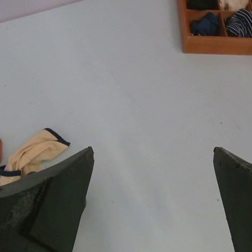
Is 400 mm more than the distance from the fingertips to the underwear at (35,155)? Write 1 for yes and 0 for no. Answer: 1
